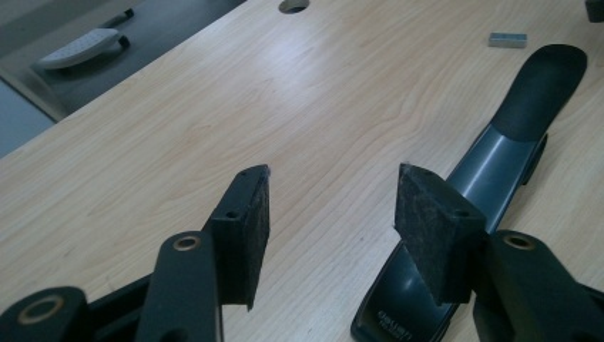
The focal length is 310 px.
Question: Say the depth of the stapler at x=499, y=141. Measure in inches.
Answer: It's roughly 7.3 in from the lens.

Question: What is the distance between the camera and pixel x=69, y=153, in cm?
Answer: 37.7 cm from the camera.

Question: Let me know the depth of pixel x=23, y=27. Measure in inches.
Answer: About 42.0 in from the camera.

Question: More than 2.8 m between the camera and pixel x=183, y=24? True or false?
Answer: False.

